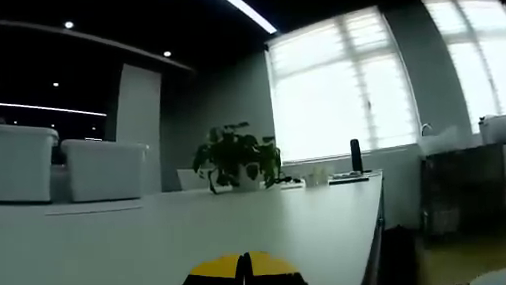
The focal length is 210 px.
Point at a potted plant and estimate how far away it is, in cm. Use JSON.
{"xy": [239, 159], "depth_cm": 94.7}
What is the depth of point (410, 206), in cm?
154.3
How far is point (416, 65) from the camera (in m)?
1.608
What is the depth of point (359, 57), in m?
2.011
